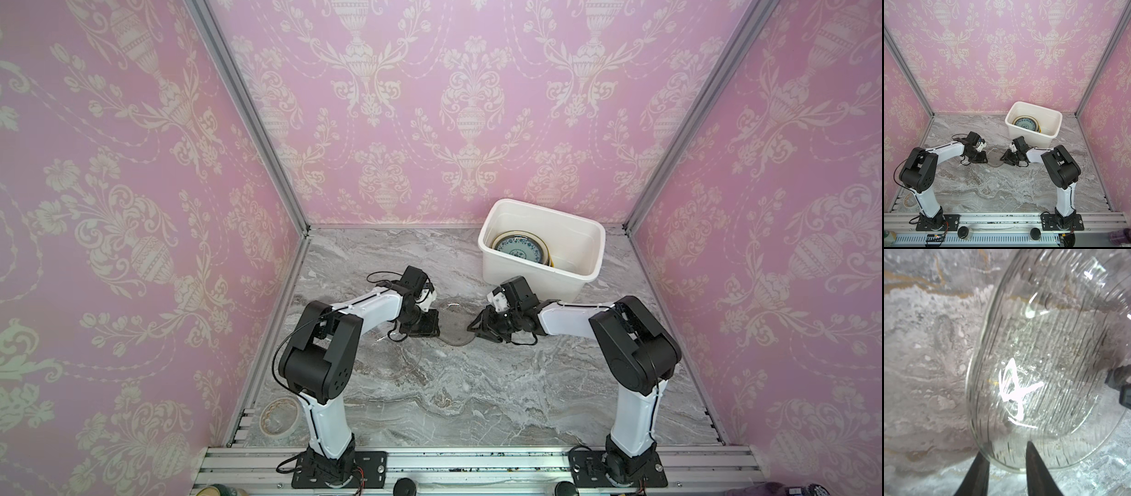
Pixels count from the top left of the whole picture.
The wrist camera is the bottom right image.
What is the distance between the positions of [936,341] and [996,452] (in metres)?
0.08

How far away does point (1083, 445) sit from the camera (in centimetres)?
14.9

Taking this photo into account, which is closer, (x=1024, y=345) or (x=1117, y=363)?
(x=1024, y=345)

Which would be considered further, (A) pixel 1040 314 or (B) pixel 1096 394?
(B) pixel 1096 394

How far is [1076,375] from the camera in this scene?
4.63 inches

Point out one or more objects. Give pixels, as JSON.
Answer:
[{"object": "tilted clear glass plate", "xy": [1057, 344]}]

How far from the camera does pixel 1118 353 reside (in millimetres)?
134

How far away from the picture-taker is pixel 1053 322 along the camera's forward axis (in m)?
0.10

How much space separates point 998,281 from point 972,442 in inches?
3.76

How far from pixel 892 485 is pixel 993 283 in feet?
0.40

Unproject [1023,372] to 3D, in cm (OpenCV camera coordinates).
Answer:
(1.1, 0.0, 9.7)

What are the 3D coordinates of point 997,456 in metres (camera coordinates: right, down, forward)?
(-0.007, 0.060, 0.106)

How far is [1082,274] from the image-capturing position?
9.6 centimetres

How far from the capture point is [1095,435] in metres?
0.15

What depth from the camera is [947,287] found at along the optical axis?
2.68 inches

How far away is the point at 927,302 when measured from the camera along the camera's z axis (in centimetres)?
6.6

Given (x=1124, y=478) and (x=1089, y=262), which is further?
(x=1124, y=478)

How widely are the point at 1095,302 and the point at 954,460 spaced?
0.486 feet
